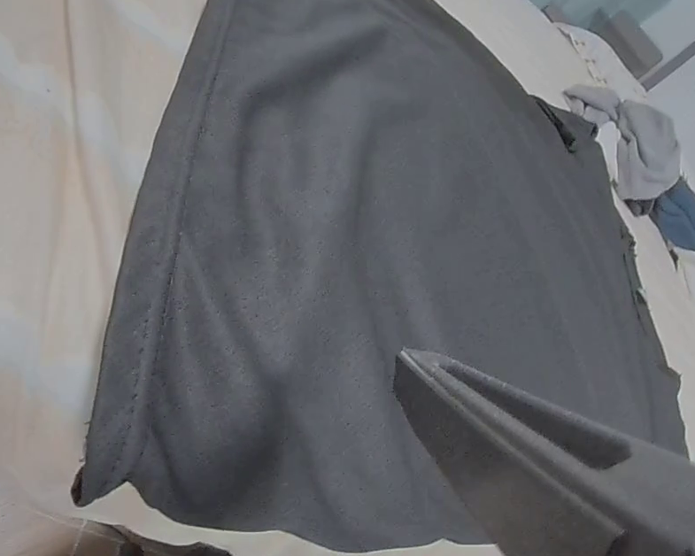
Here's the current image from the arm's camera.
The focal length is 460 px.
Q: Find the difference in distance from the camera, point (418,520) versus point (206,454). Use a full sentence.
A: The distance from the camera to point (418,520) exceeds that to point (206,454) by 59 millimetres.
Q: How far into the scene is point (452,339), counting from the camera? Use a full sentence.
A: The z-distance from the camera to point (452,339) is 230 millimetres.
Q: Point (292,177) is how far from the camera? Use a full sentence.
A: In camera coordinates, point (292,177) has a depth of 186 millimetres.
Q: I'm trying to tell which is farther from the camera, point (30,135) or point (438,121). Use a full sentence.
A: Of point (30,135) and point (438,121), the one with the larger depth is point (438,121).
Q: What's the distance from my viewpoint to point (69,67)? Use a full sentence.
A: The camera's distance to point (69,67) comes out to 128 millimetres.
